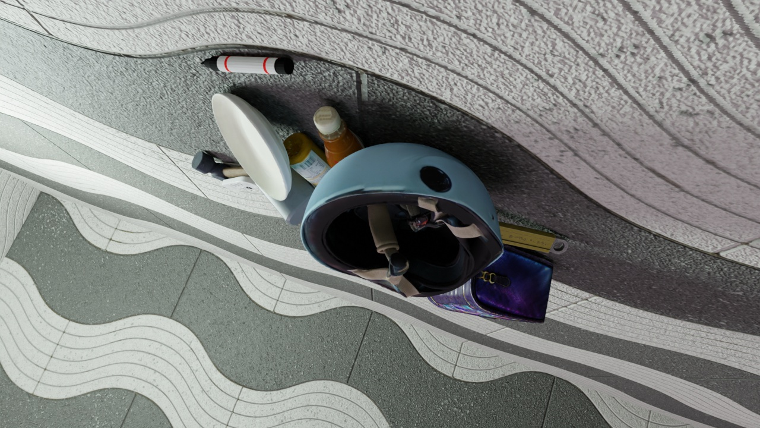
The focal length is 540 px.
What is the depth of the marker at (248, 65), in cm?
66.4
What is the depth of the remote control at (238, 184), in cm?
110.5
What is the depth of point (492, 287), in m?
0.978
